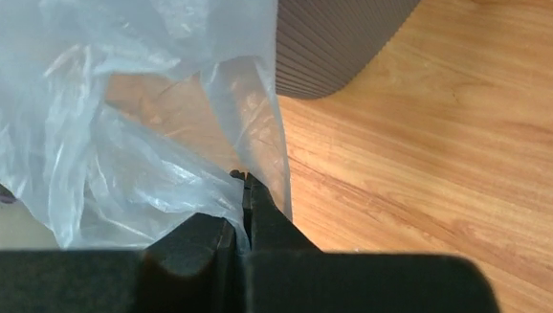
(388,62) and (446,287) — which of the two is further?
(388,62)

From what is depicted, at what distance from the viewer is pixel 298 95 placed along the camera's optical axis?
35.1 centimetres

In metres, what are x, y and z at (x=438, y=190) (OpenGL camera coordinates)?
(0.131, -0.027, -0.339)

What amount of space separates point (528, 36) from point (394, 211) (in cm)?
17.1

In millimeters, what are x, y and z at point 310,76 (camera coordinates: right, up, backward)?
(25, 60, -304)

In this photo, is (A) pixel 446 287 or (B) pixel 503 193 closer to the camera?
(A) pixel 446 287

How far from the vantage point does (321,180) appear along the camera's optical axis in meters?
0.380

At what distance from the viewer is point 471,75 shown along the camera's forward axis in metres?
0.330

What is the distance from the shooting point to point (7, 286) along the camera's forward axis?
32 millimetres

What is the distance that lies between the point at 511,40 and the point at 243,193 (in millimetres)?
294

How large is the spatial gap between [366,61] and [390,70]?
0.072 feet

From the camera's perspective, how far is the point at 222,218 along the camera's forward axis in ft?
0.325

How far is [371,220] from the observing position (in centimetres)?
36.1

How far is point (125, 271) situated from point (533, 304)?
0.357m

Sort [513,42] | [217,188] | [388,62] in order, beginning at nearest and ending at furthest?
[217,188], [513,42], [388,62]

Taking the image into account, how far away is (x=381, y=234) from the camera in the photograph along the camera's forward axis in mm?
358

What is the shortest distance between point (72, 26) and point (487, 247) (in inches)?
12.57

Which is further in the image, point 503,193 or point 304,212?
point 304,212

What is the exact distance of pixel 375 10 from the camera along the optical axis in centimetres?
27.9

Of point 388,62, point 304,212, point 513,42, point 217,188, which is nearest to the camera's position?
point 217,188

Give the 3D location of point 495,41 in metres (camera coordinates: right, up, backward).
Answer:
(0.172, 0.091, -0.323)

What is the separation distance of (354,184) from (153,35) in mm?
260

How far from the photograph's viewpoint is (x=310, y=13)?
21.9 cm
